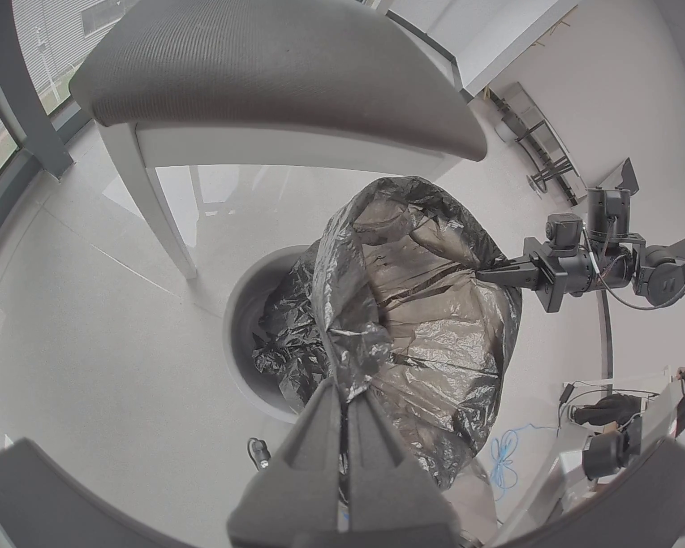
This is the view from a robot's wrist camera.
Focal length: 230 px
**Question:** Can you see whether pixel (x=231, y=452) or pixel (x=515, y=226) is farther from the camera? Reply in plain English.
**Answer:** It's pixel (x=515, y=226).

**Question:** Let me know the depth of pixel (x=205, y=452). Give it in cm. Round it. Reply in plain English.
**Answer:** It's 35 centimetres away.

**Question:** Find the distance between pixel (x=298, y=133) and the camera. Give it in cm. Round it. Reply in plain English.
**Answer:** 14 centimetres from the camera.

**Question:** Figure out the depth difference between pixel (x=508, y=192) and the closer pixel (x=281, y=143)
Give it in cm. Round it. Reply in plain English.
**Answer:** Roughly 115 centimetres.

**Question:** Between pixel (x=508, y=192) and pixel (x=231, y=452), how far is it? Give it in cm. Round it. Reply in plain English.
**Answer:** The distance is about 185 centimetres.

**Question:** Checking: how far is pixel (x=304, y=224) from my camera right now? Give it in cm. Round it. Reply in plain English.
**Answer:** Maybe 59 centimetres.

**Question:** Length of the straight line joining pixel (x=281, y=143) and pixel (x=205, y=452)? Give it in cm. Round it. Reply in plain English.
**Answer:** It comes to 54 centimetres.

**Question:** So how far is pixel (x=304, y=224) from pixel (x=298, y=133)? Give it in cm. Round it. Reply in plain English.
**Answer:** Around 46 centimetres, point to point.

